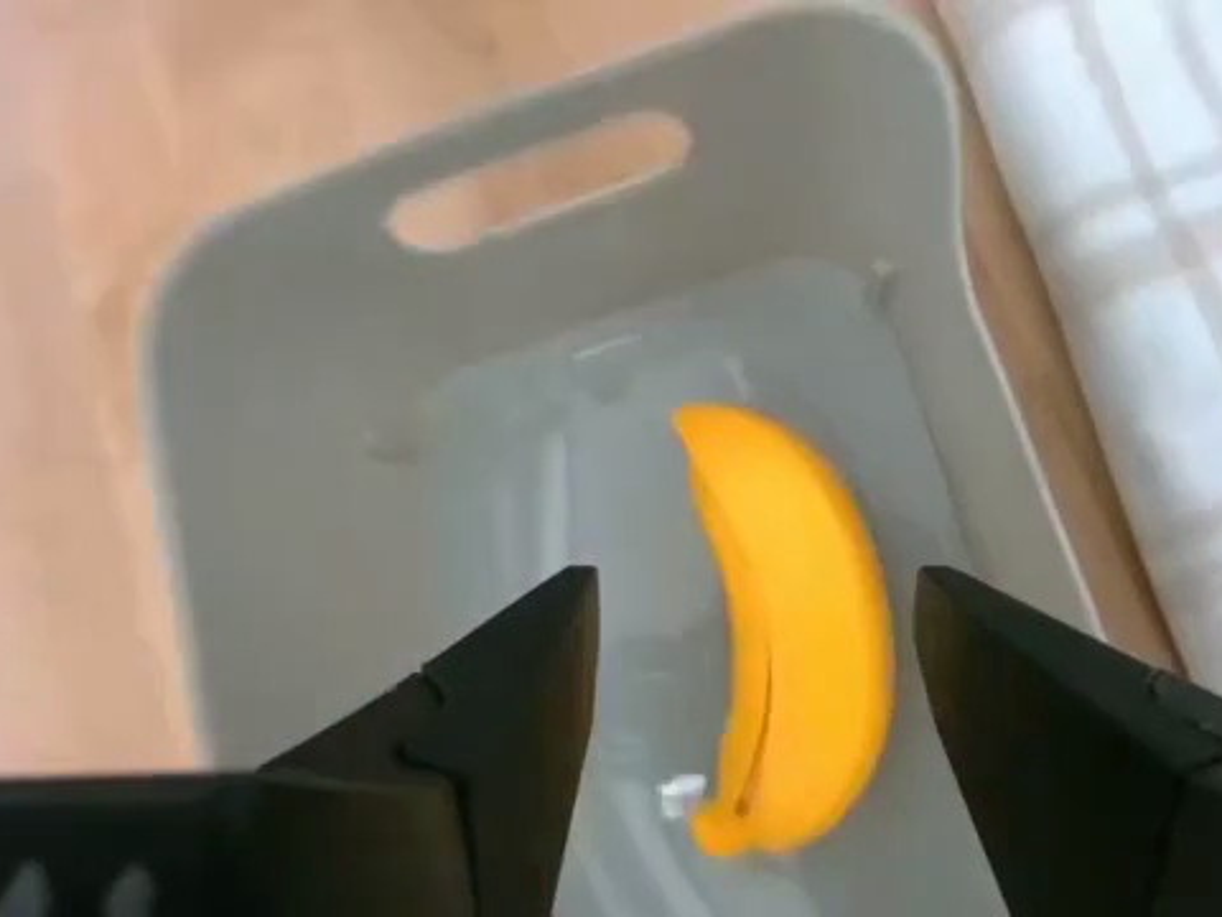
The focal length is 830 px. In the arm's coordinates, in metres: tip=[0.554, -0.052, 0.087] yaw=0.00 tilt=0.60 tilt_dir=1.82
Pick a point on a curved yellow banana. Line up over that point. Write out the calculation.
Curved yellow banana: pixel (810, 612)
Spot straight below the gripper: (785, 625)
Offset right in the image ≈ 0.005 m
Offset up in the image ≈ 0.003 m
Image right, in the arm's axes = (cos(yaw), sin(yaw)) = (cos(0.00), sin(0.00)) = (1.000, 0.000)
Image up, in the arm's axes = (-sin(yaw), cos(yaw)) = (0.000, 1.000)
Move = offset right * image right + offset up * image up = 0.005 * (1.000, 0.000) + 0.003 * (0.000, 1.000) = (0.005, 0.003) m
New position = tip + move = (0.554, -0.052) + (0.005, 0.003) = (0.559, -0.049) m
Distance to move = sqrt(0.005^2 + 0.003^2) = 0.006 m
Already lined up (within 0.02 m)? 0.006 < 0.02, so yes
